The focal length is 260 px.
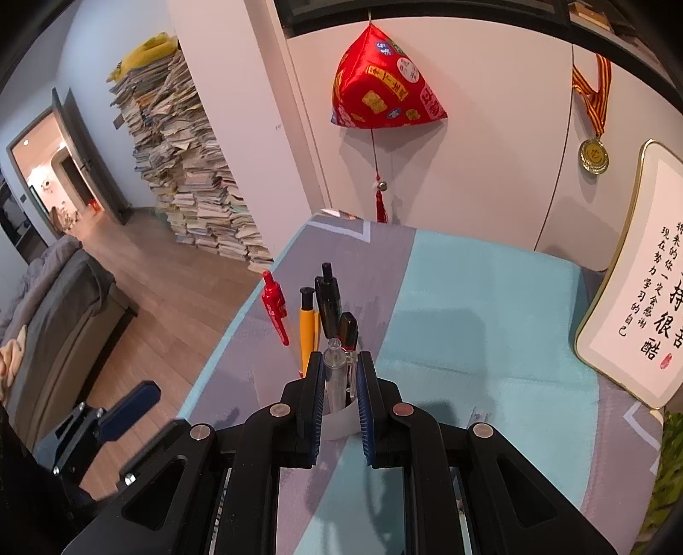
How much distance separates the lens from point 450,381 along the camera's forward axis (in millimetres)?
219

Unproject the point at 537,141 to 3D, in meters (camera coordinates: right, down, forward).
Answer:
(0.348, -0.265, 0.307)

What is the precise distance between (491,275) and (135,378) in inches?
53.48

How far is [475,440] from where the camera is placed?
0.198 feet

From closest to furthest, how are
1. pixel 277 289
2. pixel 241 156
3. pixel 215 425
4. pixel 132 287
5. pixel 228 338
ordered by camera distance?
pixel 277 289 < pixel 215 425 < pixel 228 338 < pixel 241 156 < pixel 132 287

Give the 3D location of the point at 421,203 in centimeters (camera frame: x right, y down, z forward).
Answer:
(18.4, -19.8, 54.6)

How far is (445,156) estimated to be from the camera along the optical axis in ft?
1.42

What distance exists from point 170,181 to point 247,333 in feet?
3.87

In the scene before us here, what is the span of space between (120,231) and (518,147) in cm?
324.9

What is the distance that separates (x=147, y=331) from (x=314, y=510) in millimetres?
1309

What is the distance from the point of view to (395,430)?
0.07m

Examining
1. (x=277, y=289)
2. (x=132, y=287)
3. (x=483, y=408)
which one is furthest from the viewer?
(x=132, y=287)

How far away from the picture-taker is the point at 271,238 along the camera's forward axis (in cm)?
80.8

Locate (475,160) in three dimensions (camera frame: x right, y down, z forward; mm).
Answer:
(258, -249, 407)

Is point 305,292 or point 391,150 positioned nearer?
point 305,292

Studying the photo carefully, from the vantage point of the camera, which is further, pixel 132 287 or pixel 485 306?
pixel 132 287

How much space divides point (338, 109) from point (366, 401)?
16.84 inches

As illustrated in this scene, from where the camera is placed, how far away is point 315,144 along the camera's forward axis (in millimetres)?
540

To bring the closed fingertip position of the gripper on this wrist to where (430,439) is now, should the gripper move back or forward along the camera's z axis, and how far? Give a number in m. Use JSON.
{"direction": "back", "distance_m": 0.066}

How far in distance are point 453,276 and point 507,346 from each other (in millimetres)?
104

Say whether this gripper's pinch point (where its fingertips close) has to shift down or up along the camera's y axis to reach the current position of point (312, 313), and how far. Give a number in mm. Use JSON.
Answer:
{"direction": "up", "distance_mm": 23}

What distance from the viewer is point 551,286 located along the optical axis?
24.8 cm

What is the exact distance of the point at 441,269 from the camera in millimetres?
300

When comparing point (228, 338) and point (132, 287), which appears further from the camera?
point (132, 287)

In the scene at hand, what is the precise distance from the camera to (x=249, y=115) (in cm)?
46.0

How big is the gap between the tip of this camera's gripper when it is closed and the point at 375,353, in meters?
0.13

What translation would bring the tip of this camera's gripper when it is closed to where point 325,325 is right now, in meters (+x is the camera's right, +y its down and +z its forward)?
(-0.010, -0.015, 0.033)
